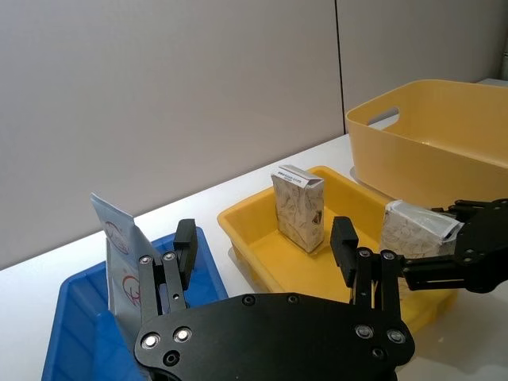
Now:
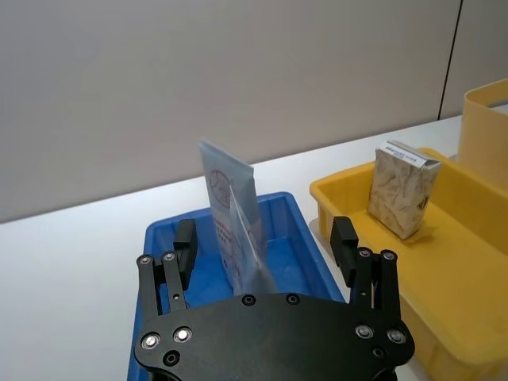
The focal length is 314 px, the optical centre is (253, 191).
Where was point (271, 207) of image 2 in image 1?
hidden
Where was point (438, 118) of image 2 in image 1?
[344, 132]
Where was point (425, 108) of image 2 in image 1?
[325, 125]
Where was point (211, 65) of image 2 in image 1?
[114, 115]
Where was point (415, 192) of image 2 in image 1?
[306, 209]
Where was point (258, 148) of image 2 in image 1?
[178, 185]
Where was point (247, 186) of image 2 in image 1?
[133, 233]
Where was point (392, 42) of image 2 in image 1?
[285, 73]
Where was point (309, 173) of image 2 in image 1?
[229, 201]
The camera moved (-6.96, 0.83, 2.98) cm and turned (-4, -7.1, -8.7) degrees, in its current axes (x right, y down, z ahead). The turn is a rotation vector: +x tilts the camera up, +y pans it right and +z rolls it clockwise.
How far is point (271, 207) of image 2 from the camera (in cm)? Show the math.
In image 1: hidden, so can't triangulate
Estimated depth ≈ 40.0 cm
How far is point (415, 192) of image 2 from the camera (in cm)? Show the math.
In image 1: (306, 209)
Lens distortion: small
Without the rotation = (306, 209) rotated by (4, 7.1, 8.7) degrees = (345, 198)
Parallax in x = 345 - 415 = -70 px
Pixels from centre = 345 - 253 = 92 px
Depth = (focal length × move right - pixels from centre × move ahead) / parallax = (314 × (-6.96) - 92 × 2.98) / (-70) = (-2185.44 - 274.16) / (-70) = -2459.6 / (-70) = 35.1 cm
